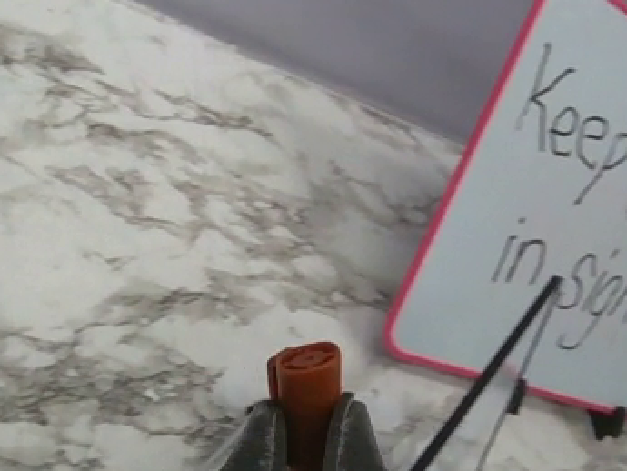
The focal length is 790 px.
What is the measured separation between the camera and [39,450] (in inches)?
15.92

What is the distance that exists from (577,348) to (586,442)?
4.71 inches

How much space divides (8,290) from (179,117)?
7.93 inches

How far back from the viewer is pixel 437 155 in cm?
79.0

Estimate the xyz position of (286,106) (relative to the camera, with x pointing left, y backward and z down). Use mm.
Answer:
(22, -675, -106)

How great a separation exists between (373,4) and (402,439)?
1.161 feet

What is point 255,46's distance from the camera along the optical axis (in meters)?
0.683

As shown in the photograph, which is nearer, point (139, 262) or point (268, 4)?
point (139, 262)

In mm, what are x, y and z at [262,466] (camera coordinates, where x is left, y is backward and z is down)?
(7, -106, 32)

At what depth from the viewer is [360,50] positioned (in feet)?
2.333

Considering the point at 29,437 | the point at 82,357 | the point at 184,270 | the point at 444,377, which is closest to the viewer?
the point at 29,437

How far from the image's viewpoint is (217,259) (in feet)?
1.782

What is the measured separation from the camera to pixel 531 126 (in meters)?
0.570

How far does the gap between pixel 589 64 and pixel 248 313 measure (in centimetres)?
30.4

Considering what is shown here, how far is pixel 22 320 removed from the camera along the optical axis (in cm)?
43.4

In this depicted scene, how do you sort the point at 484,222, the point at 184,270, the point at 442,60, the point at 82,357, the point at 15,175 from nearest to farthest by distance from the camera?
the point at 82,357 < the point at 15,175 < the point at 184,270 < the point at 484,222 < the point at 442,60

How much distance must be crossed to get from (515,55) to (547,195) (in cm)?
11.2

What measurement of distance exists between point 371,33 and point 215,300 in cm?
29.8

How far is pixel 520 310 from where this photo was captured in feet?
2.048

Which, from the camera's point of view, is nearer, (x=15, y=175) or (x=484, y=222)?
(x=15, y=175)

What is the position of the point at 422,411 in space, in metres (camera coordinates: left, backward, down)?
(-0.085, -0.600, 0.137)

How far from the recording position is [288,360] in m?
0.139

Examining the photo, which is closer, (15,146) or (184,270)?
(15,146)
